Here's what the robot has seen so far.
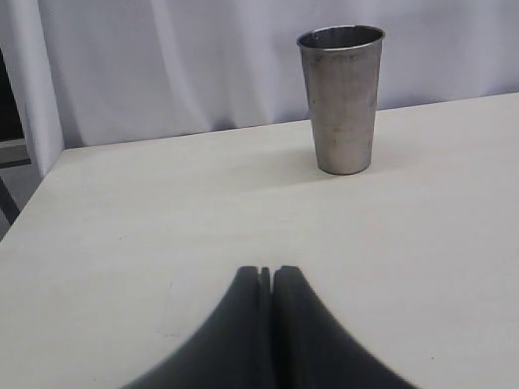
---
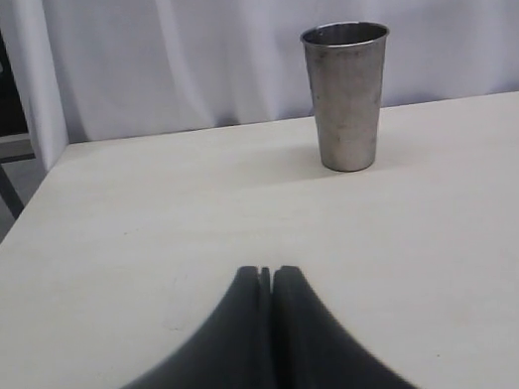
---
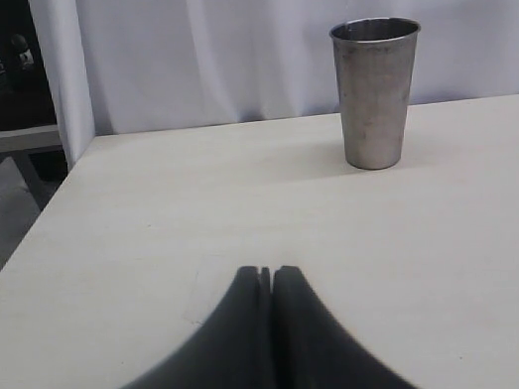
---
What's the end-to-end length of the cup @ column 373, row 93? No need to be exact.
~0.16 m

